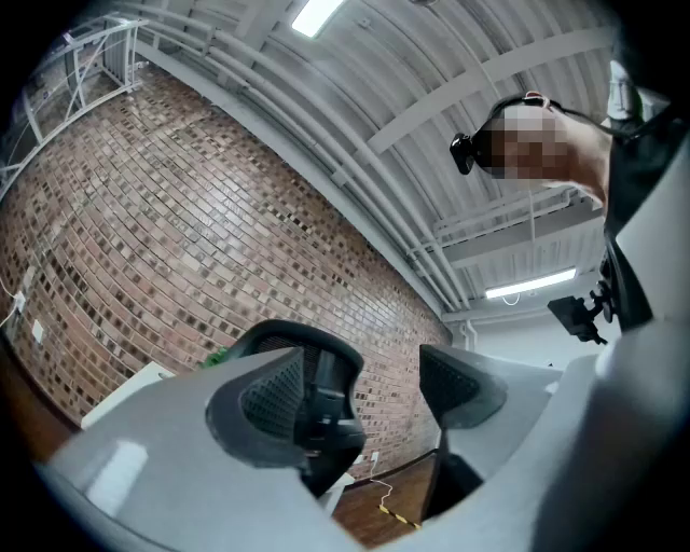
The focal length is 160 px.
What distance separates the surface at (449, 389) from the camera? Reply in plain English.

5.8 cm, roughly.

